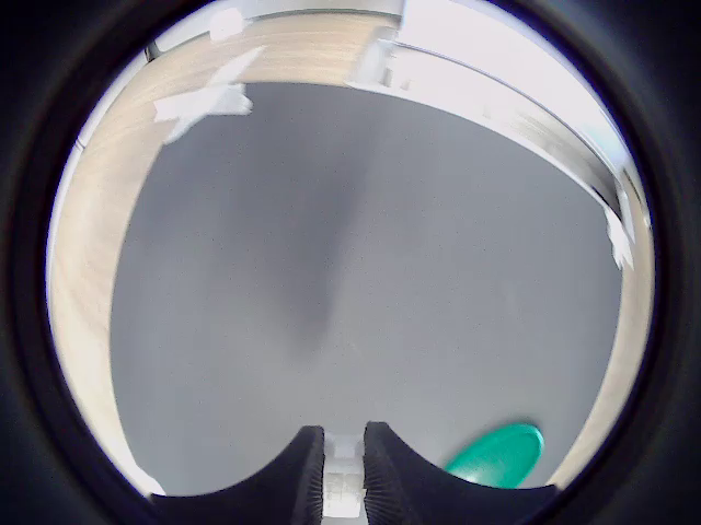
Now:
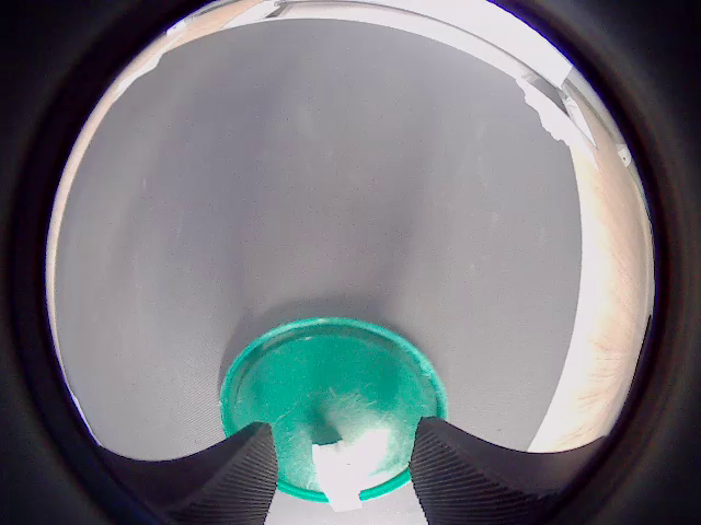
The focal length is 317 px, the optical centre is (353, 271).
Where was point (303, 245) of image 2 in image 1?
[509, 398]
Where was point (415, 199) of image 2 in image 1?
[560, 355]
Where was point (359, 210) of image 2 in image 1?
[537, 370]
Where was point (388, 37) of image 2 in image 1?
[547, 175]
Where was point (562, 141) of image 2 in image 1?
[619, 264]
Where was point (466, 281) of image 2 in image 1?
[567, 392]
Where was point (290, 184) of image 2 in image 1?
[507, 360]
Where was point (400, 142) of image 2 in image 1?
[560, 315]
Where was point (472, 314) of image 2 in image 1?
[565, 407]
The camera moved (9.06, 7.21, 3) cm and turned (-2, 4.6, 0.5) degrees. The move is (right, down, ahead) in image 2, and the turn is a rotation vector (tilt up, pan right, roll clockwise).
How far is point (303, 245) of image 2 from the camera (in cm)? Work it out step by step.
In image 1: (509, 398)
Lens distortion: too large to triangulate
Depth ≈ 10.8 cm
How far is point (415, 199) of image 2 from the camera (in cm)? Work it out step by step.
In image 1: (560, 355)
Lens distortion: too large to triangulate
Depth ≈ 11.3 cm
